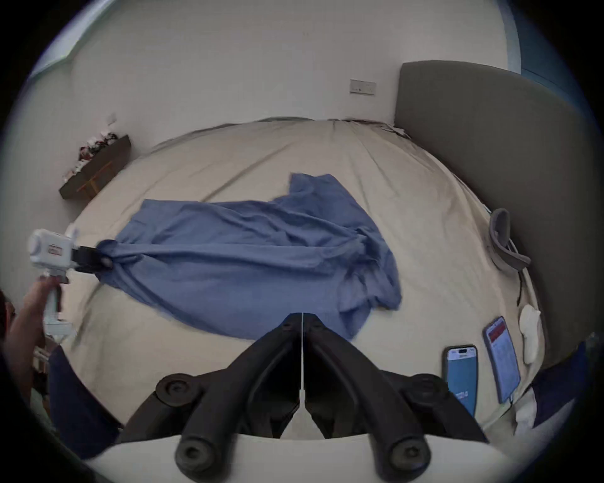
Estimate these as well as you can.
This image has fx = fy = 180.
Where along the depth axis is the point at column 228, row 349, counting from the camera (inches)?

7.2

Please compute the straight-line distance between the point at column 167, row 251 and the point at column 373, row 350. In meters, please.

0.348

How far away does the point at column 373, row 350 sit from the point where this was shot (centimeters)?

18.3

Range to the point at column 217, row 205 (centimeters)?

35.2

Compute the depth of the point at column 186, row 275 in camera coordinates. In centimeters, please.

23.9

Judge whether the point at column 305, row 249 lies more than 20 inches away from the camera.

no

